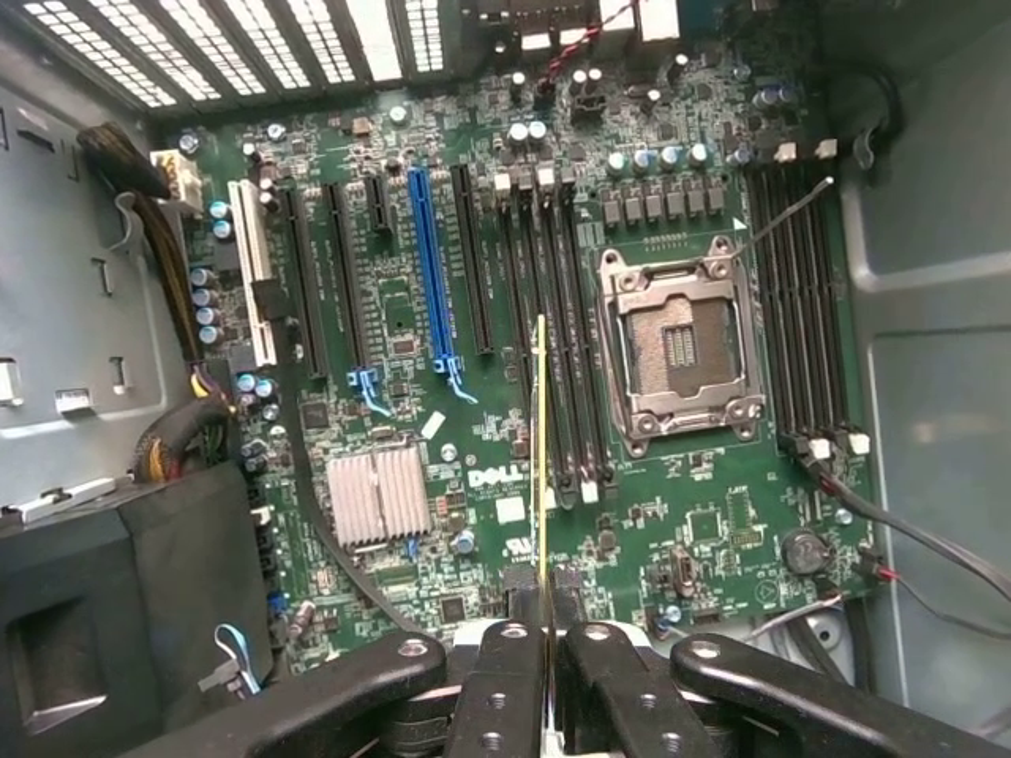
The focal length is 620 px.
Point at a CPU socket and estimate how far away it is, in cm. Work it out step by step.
Location: (675, 319)
Edge pixels: (668, 263), (690, 430)
Size in the image = √((690 - 668)² + (430 - 263)²) = 168 px
Physical size ≈ 8.3 cm
Distance from the camera = focal length · physical size / size in the image = 620 · 8.3 / 168 = 30.6 cm
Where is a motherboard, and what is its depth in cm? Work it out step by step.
Location: (597, 201)
Edge pixels: (242, 419), (847, 301)
Size in the image = √((847 - 242)² + (419 - 301)²) = 616 px
Physical size ≈ 30.4 cm
Distance from the camera = focal length · physical size / size in the image = 620 · 30.4 / 616 = 30.6 cm
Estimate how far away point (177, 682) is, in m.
0.196
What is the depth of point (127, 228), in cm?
25.8
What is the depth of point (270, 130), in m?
0.293
